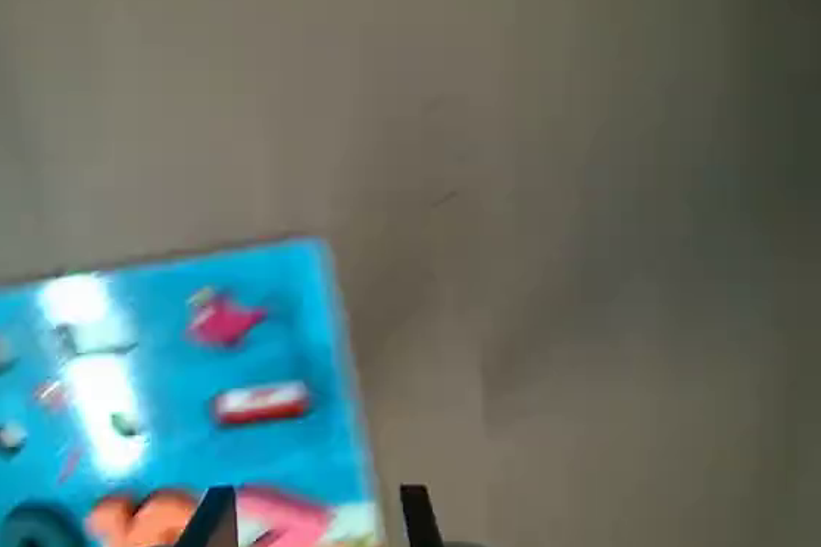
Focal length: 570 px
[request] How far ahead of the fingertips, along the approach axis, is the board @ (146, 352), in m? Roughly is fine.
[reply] about 0.04 m
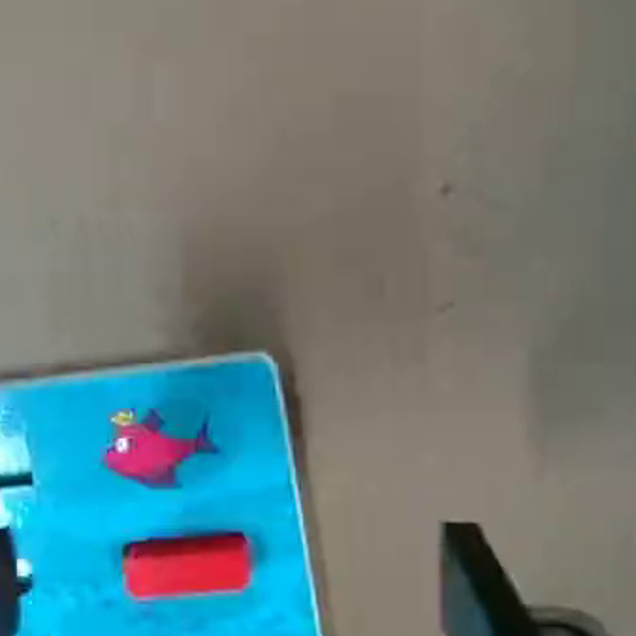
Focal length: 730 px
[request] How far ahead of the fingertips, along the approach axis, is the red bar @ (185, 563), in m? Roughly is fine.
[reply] about 0.03 m
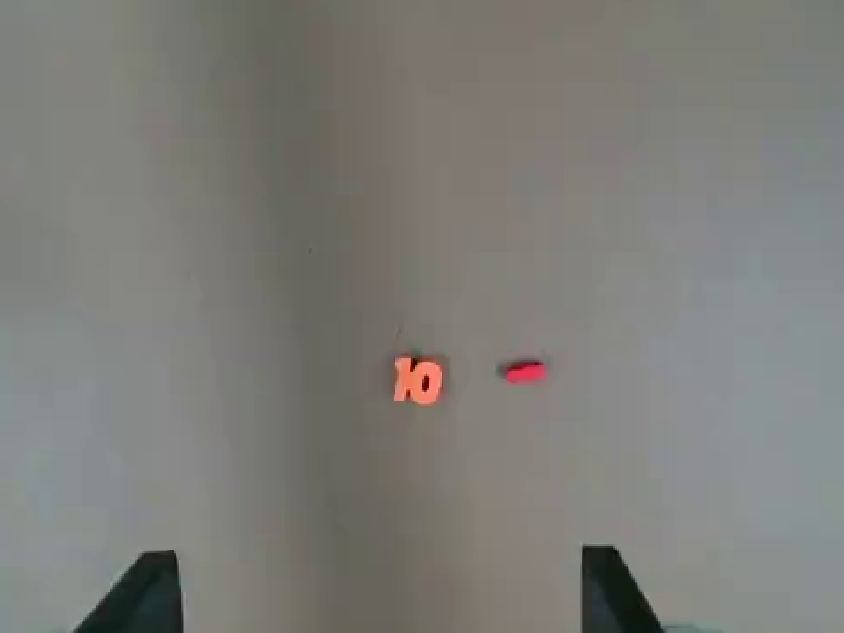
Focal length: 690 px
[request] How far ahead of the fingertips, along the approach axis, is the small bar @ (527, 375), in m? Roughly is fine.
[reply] about 0.42 m
